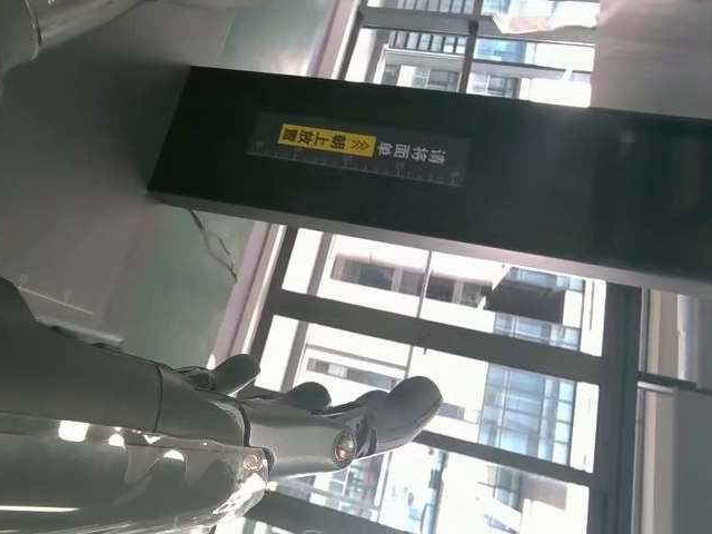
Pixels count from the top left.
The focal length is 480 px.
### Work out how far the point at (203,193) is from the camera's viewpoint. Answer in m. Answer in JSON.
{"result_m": 0.444}

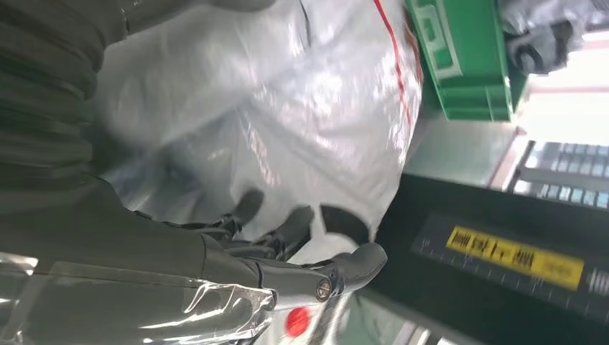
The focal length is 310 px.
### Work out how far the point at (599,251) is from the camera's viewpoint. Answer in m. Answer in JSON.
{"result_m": 0.215}

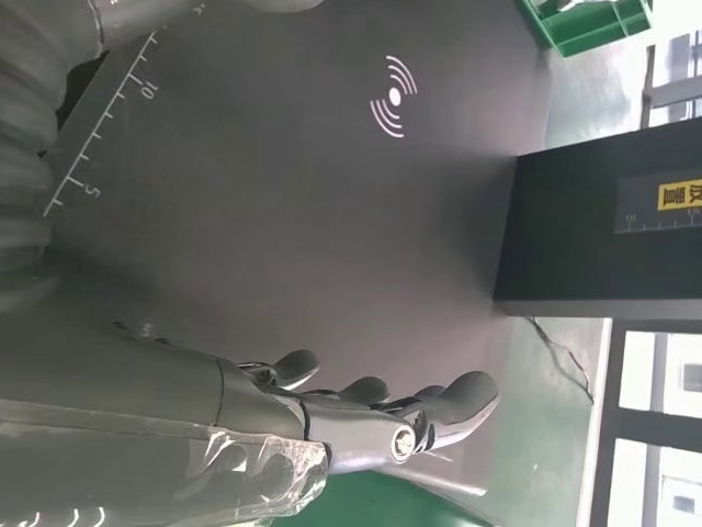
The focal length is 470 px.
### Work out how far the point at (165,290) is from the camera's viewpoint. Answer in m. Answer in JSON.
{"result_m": 0.196}

